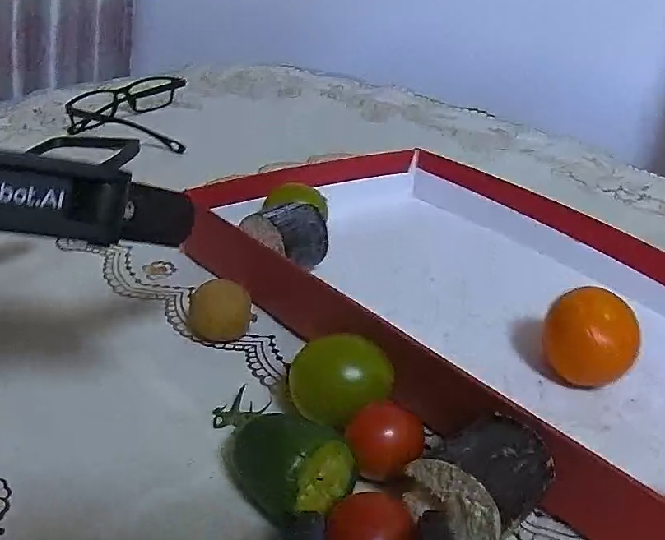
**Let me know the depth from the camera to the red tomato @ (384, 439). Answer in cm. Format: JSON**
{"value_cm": 17.6}

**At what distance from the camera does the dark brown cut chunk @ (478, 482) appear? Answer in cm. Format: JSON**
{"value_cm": 15.1}

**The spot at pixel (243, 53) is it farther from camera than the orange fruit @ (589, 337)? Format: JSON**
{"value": true}

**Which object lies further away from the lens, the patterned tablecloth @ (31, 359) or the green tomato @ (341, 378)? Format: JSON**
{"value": "patterned tablecloth"}

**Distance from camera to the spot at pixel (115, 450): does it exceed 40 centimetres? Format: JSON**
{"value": false}

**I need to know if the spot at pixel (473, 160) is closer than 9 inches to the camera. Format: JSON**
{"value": false}

